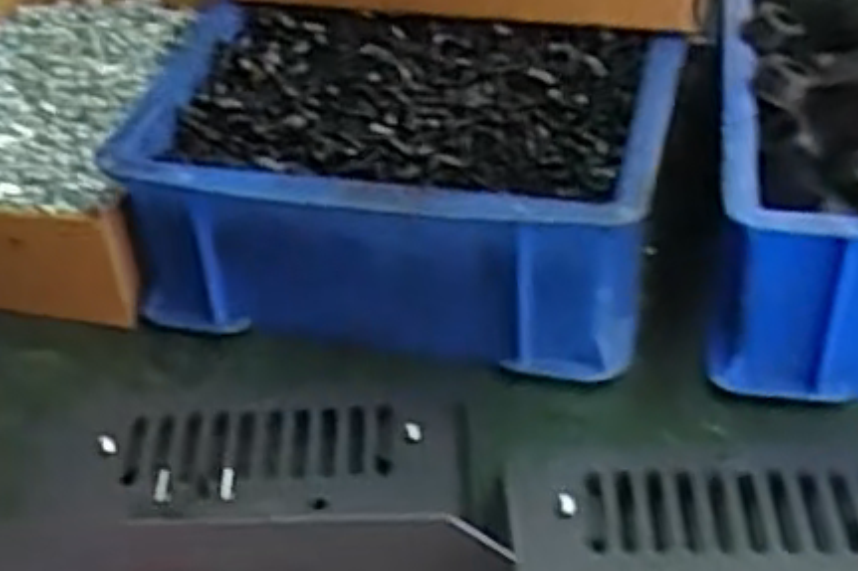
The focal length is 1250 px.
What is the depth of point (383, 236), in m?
0.47
